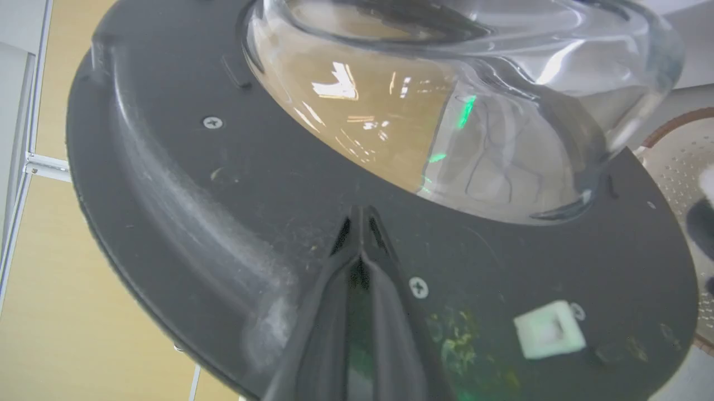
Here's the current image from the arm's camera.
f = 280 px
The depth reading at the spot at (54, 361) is 57.1 cm.
